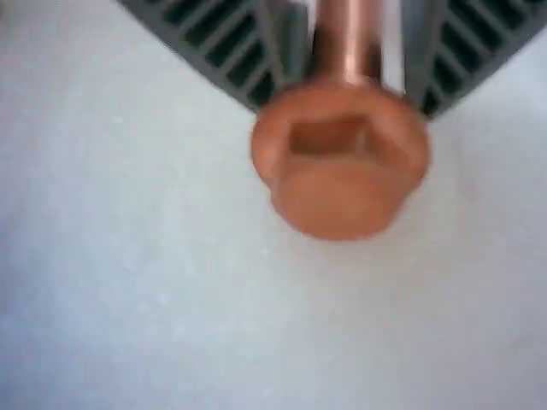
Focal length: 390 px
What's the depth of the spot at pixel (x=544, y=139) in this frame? 11 cm.
